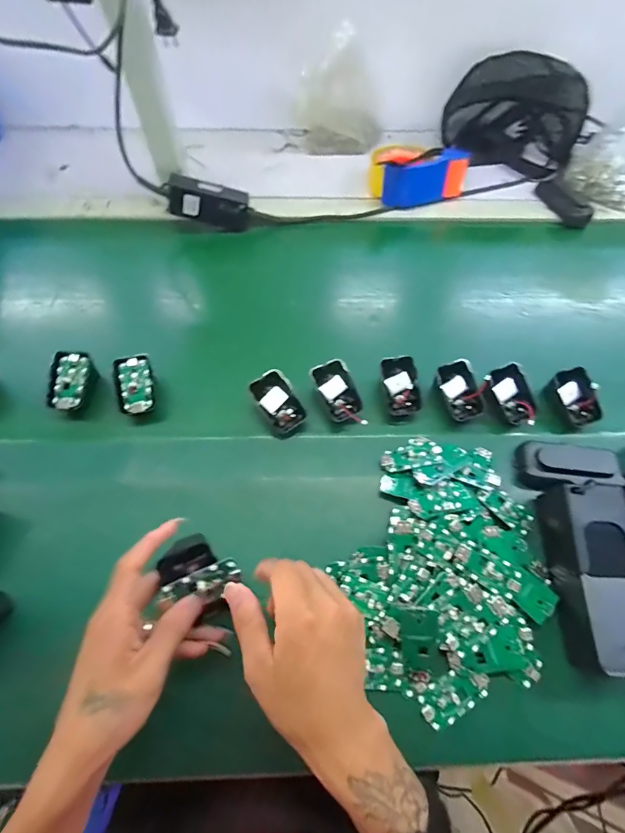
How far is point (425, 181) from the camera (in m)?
0.645
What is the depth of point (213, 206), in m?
0.597
